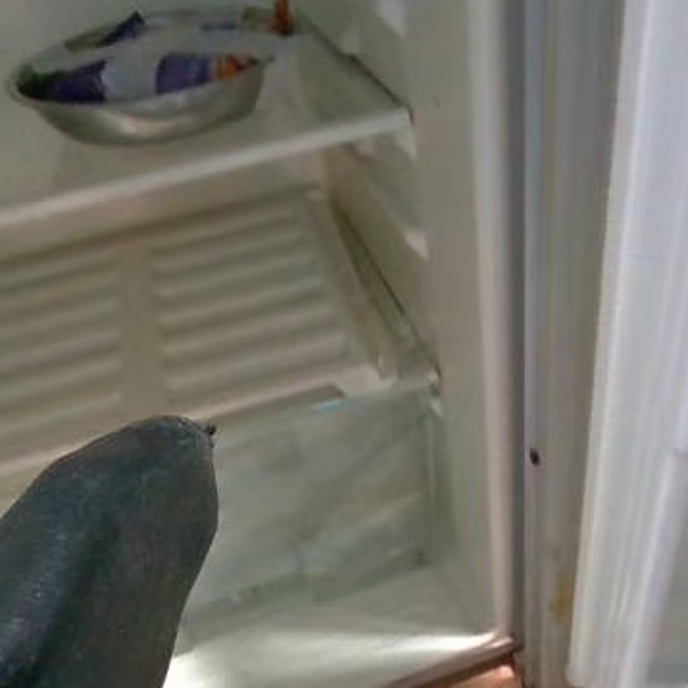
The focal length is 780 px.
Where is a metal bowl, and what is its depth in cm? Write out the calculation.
Location: (148, 79)
Opposite edges: (16, 98), (276, 57)
Apparent size = √((276 - 16)² + (98 - 57)²) = 263 px
True size ≈ 14.1 cm
Distance from the camera = focal length · true size / apparent size = 780 · 14.1 / 263 = 41.8 cm
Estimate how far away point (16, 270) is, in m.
0.646
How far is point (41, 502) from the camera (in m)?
0.070
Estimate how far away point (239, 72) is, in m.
0.412
